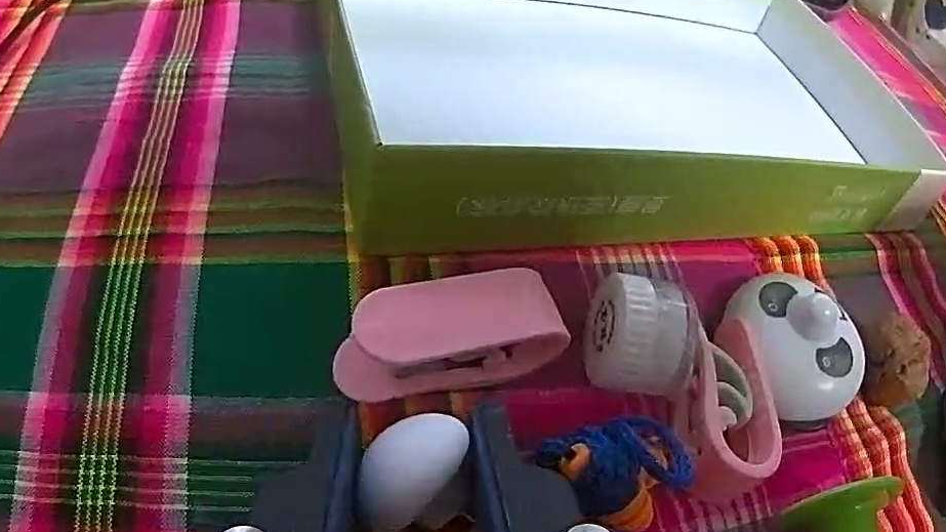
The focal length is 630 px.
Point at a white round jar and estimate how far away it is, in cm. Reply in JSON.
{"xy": [632, 332], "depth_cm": 12.7}
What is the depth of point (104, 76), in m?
0.192
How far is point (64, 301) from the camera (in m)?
0.136
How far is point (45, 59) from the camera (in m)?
0.195
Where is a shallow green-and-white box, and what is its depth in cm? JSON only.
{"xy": [616, 188], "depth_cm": 14.9}
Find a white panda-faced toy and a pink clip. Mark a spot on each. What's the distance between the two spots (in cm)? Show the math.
White panda-faced toy: pixel (796, 346), depth: about 13.8 cm
Pink clip: pixel (452, 335), depth: about 12.1 cm
Gap in the image plane: about 9.1 cm
Depth gap = 13.8 - 12.1 = 1.7 cm
Total distance = sqrt(gap in the image plane^2 + depth gap^2) = sqrt(9.1^2 + 1.7^2) = 9.3 cm
